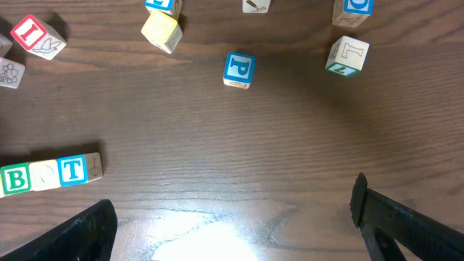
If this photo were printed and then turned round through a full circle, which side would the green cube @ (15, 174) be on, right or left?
Left

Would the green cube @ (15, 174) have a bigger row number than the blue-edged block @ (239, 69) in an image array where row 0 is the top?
Yes

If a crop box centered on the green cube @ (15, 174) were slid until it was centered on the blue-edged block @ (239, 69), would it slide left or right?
Right

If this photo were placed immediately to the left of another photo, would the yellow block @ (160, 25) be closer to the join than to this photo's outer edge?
No

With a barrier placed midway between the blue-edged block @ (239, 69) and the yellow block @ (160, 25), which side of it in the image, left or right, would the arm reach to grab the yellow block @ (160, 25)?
Left

